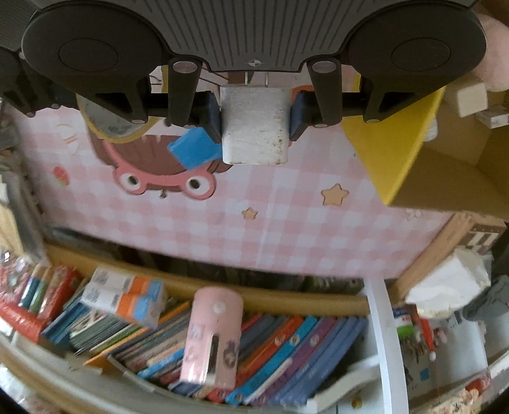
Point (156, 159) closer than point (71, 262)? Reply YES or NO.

YES

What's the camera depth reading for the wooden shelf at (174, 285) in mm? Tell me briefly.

It's 380 mm away.

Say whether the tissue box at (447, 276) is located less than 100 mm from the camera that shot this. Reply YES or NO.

NO

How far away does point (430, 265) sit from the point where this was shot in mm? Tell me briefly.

Roughly 321 mm.

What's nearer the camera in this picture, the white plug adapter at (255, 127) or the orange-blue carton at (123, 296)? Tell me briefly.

I'd say the white plug adapter.

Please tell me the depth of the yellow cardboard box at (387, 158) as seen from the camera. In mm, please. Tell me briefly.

Around 134 mm.

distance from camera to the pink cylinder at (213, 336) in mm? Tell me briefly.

Somewhere near 294 mm.

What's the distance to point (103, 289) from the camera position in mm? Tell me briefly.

Estimated at 338 mm.

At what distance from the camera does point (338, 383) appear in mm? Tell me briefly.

Approximately 287 mm.

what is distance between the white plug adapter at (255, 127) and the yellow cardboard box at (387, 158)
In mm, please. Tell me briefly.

Somewhere around 86 mm.

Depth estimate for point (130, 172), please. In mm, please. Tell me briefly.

The camera is 277 mm from point (130, 172).

